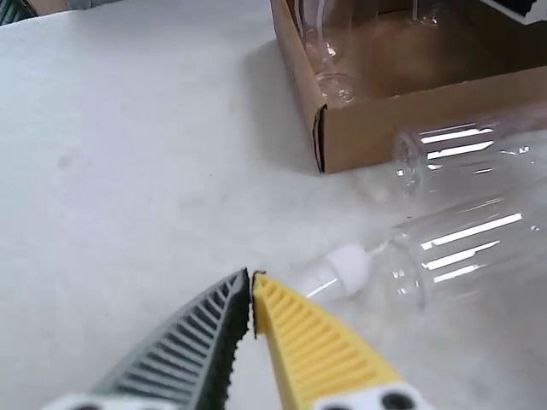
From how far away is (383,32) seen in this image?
0.367m

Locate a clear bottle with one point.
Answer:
[461, 248]

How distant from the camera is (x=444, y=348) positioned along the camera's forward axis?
0.671ft

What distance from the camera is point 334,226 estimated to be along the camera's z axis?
0.251 m

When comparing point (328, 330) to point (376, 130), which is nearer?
point (328, 330)

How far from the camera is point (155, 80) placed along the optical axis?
1.197 feet

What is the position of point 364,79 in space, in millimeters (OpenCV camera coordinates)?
(78, -110, 336)

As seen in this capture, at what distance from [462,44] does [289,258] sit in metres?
0.263

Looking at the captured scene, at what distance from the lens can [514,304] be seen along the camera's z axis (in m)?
0.212

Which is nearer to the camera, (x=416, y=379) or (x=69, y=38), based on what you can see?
(x=416, y=379)

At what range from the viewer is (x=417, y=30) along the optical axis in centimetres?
36.6

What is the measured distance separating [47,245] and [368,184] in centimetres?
23.2

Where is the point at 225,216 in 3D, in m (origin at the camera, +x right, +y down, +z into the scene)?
(-0.035, 0.007, 0.269)

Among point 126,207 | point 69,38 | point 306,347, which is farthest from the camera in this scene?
point 69,38

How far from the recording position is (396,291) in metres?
0.224

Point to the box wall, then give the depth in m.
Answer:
(402, 128), 0.259 m

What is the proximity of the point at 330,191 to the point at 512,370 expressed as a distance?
0.470ft

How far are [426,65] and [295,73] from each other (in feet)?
0.422

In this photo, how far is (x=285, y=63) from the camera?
0.341 metres
